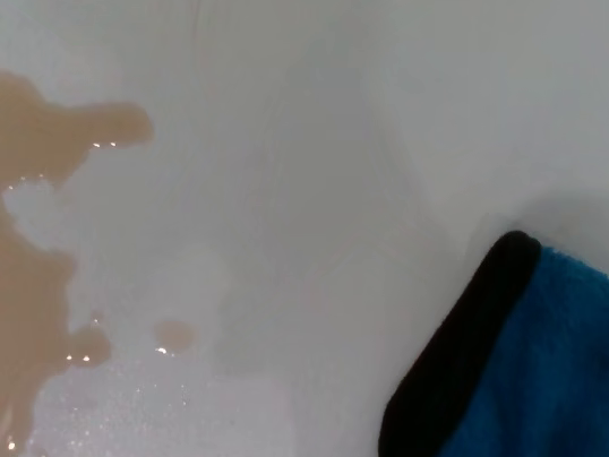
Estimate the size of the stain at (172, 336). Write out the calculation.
True span: about 1.1 cm
Opposite edges: (155, 336), (194, 336)
Span in the image = 194 - 155 = 39 px
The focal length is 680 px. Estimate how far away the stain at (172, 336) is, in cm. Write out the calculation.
Depth = focal length * true span / span in the image = 680 * 1.1 / 39 = 19.2 cm
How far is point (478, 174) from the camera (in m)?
0.211
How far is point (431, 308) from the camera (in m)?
0.208
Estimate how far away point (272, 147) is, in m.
0.207
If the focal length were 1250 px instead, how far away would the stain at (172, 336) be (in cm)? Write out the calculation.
Depth = focal length * true span / span in the image = 1250 * 1.1 / 39 = 35.3 cm
